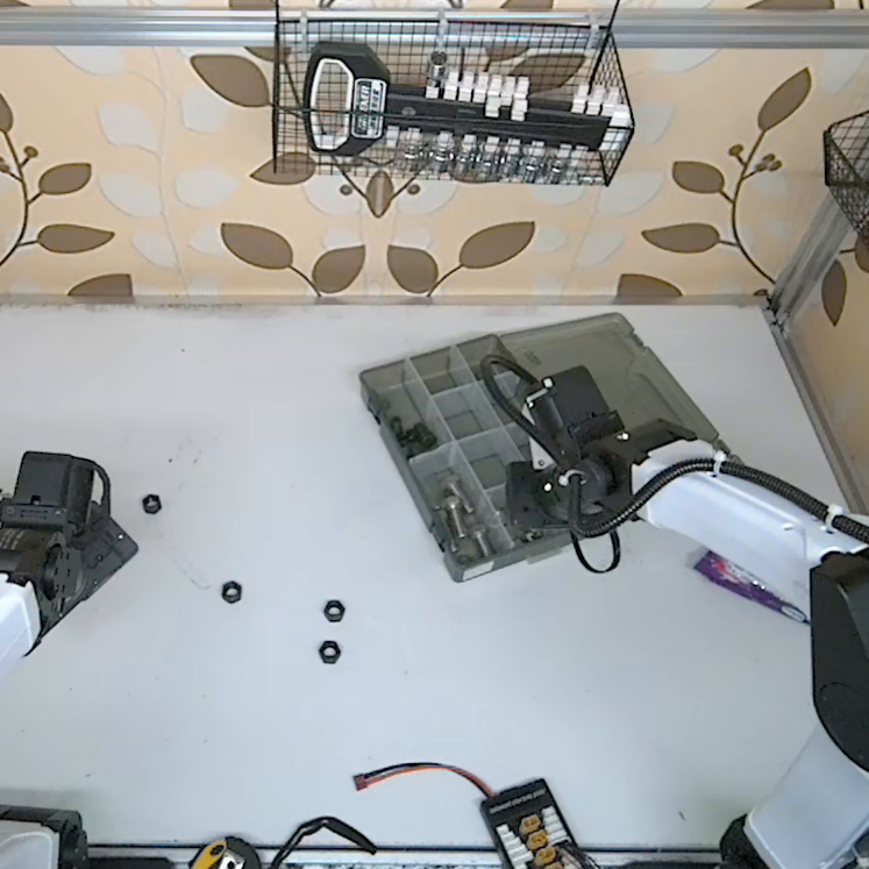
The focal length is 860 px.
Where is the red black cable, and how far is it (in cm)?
(371, 775), 82.9 cm
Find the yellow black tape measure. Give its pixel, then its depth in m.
(225, 866), 0.748 m
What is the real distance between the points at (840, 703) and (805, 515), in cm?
11.2
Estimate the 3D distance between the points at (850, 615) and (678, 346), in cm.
74.9
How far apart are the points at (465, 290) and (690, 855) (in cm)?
74.9
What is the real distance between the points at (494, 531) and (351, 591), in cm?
17.6
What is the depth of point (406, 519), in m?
1.011
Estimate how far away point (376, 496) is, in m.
1.026
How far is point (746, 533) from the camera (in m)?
0.564
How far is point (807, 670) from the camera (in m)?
0.516
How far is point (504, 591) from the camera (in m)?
0.957
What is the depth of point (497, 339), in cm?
112.9
